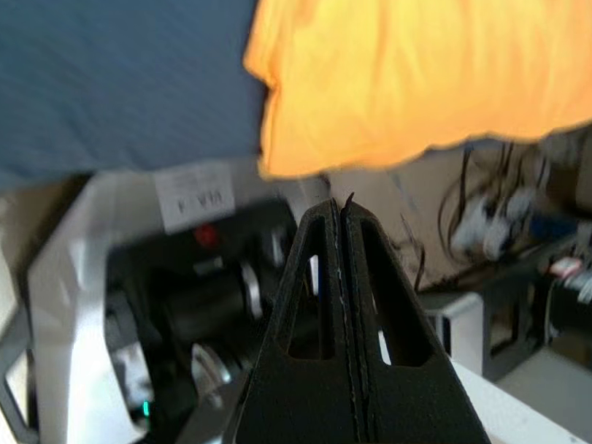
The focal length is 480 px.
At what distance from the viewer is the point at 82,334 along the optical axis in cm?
58.1

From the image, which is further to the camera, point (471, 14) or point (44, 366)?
point (44, 366)

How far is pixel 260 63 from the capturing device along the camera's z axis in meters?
0.261

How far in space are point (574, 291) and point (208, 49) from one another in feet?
1.584

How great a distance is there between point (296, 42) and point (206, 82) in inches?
2.14

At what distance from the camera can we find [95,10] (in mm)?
207

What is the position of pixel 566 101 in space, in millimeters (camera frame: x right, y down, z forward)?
(260, -115, 453)

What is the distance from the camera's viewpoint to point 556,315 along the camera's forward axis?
0.546m

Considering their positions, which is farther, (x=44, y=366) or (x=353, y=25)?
(x=44, y=366)

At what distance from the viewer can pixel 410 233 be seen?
48.14 inches

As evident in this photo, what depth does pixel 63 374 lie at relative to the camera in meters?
0.587

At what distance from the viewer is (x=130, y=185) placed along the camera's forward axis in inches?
22.42

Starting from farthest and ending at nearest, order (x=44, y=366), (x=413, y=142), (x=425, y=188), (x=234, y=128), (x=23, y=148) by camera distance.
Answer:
(x=425, y=188)
(x=44, y=366)
(x=413, y=142)
(x=234, y=128)
(x=23, y=148)

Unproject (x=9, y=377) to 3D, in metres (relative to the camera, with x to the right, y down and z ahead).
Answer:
(-0.361, 0.195, 0.580)

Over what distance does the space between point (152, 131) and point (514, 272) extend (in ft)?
1.406

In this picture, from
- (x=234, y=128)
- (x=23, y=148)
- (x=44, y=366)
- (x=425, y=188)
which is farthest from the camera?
(x=425, y=188)

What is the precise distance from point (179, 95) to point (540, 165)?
1367mm

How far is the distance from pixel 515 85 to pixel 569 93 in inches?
3.38

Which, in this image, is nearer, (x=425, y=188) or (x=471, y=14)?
(x=471, y=14)

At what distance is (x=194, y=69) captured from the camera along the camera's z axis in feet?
0.822

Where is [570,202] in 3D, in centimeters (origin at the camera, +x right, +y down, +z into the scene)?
(80.9, -5.6, 138.6)

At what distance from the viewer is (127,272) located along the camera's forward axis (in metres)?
0.606

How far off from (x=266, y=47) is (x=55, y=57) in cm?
10.5
